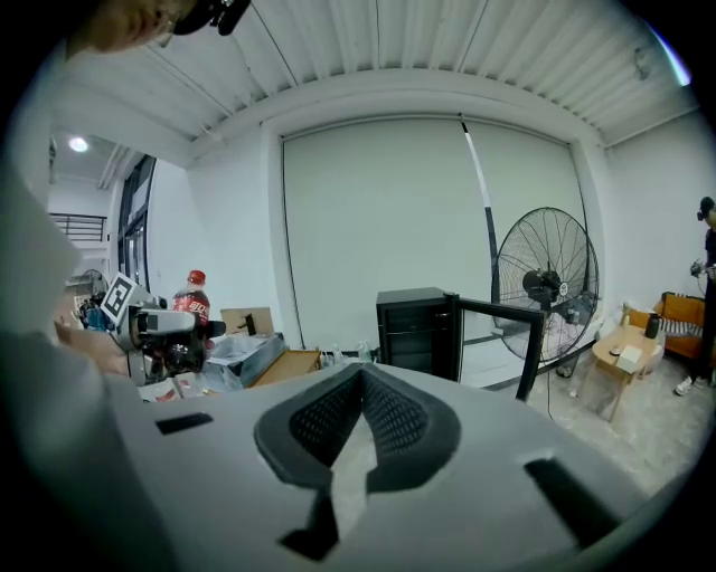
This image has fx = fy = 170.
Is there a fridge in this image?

Yes

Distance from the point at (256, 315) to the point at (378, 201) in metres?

Looks like 1.36 meters.

